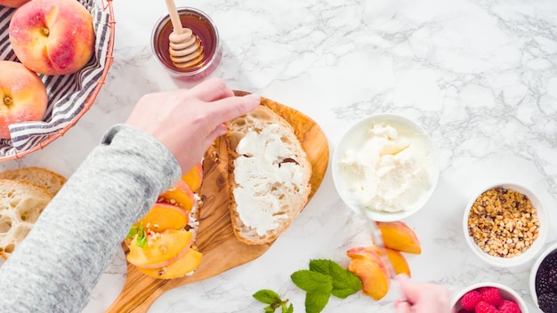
What's the camera's distance to the mint sprig near x=338, y=277, in cm? Digits only.
88.9
How far does the white ceramic bowl near x=358, y=143 lie from the point of view of this shot, in cm? Digits only.
87.5
From the camera's point of view, is the small bowl of chopped nuts near x=505, y=224 more than 200 centimeters away?
Nope.
How far does the slice of bread near x=265, y=176 lie from the point of view of this shot, in cm? Digits only.
86.7
Give me the range from the camera to the spot at x=294, y=144. [cm] Digits only.
86.8
